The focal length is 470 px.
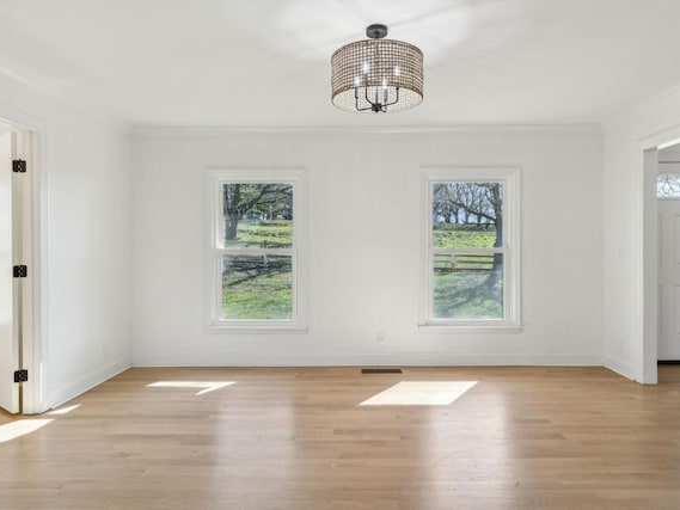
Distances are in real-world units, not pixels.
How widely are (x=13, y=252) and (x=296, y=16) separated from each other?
9.09ft

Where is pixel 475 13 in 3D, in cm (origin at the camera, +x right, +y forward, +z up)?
(72, 249, 129)

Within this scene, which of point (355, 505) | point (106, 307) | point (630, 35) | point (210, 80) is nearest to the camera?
point (355, 505)

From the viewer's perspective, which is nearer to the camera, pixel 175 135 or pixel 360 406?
pixel 360 406

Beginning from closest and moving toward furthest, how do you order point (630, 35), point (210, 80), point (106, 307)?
1. point (630, 35)
2. point (210, 80)
3. point (106, 307)

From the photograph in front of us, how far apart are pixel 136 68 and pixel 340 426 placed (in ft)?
9.44

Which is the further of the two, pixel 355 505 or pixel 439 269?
pixel 439 269

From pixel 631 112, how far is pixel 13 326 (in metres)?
5.55

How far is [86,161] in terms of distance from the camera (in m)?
4.23

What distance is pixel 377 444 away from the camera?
2971 millimetres

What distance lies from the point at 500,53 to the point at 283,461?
9.40 feet

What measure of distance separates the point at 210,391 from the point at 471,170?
336cm

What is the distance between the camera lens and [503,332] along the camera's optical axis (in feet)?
16.2

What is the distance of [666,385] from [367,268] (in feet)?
9.73

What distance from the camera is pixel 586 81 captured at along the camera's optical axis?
3562mm

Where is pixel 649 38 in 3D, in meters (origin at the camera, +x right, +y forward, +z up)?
(1.87, 2.79, 1.31)

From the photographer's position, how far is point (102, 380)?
4468 millimetres

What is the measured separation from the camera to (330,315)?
4993 mm

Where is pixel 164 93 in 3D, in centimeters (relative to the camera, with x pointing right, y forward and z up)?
(-143, 387, 131)

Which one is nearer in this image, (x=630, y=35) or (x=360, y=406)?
(x=630, y=35)

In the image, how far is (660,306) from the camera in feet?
16.2

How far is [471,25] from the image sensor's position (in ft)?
8.62

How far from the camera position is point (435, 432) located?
315 centimetres
